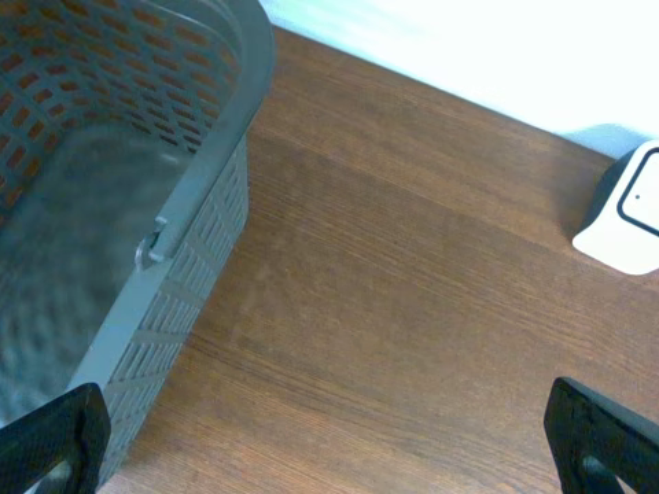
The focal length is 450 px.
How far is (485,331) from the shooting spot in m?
0.505

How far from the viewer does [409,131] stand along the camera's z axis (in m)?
0.569

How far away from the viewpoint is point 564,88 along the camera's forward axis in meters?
0.510

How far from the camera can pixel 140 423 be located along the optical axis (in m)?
0.438

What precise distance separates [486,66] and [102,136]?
0.463 m

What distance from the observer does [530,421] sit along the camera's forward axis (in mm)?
481

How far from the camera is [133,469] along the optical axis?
0.455 m

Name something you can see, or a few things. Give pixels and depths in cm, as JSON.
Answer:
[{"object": "basket", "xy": [28, 206], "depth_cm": 49.4}]

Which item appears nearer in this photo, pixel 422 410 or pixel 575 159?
pixel 422 410

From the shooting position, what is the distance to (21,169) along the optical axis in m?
0.477

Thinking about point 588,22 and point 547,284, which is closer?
point 588,22

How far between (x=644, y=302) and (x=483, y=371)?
215mm

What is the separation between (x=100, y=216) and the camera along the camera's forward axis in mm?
498

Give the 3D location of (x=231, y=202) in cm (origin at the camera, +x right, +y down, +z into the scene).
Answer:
(-8.3, -3.8, 37.7)

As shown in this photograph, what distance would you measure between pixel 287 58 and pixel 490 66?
0.846 feet

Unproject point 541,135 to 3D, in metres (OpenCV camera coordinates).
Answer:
(0.274, -0.145, 0.574)

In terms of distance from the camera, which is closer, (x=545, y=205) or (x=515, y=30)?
(x=515, y=30)

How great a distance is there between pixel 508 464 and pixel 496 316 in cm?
15.7
